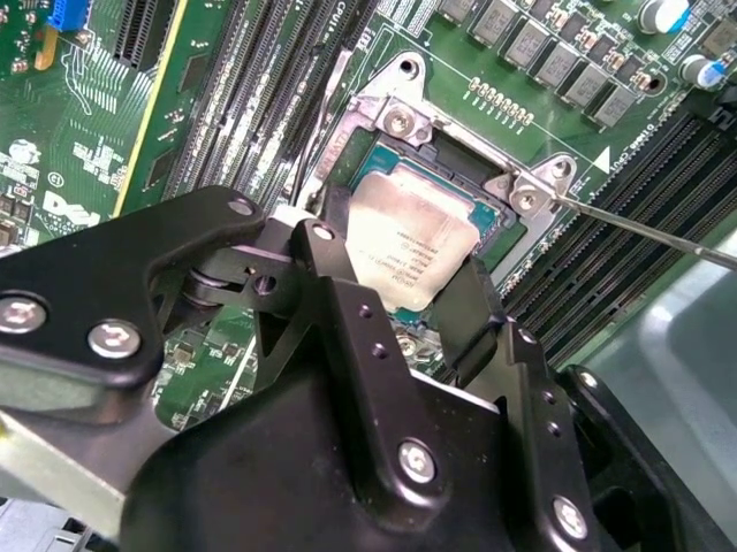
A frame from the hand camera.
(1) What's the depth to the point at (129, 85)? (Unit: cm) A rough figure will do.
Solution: approximately 13 cm
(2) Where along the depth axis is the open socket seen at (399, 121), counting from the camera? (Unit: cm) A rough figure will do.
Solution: approximately 13 cm
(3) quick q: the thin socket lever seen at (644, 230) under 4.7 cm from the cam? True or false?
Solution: false
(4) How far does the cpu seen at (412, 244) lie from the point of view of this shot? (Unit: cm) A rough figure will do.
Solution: approximately 15 cm
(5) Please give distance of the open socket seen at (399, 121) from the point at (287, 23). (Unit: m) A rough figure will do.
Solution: approximately 0.04 m
